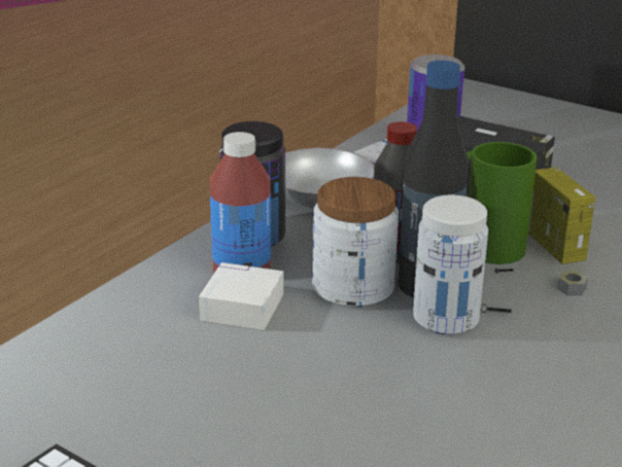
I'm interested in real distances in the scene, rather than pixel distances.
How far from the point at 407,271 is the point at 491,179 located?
5.08 inches

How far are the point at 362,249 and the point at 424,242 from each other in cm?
6.6

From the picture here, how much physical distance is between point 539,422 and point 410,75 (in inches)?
21.94

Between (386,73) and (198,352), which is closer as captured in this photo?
(198,352)

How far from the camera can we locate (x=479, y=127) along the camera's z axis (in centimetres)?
129.4

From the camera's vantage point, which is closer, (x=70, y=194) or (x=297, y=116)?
(x=70, y=194)

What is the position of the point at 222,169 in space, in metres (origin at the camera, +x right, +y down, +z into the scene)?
(-0.086, -0.062, 1.069)

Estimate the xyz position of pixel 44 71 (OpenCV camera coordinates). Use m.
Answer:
(-0.937, -0.568, 3.871)

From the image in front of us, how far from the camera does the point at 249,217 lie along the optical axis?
1.075 m

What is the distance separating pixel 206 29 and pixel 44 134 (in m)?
1.147

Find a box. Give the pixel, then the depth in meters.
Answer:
[561,215], 1.136 meters

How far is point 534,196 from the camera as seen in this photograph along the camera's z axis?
1184 millimetres

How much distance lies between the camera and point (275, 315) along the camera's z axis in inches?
41.51

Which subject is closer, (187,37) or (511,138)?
(511,138)

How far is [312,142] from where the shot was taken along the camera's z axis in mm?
3344

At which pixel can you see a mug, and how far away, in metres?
(503, 197), 1.112 metres

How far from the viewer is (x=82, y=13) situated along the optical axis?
4.494 meters

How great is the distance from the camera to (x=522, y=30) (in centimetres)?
158.2

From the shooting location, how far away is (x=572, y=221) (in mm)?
1127
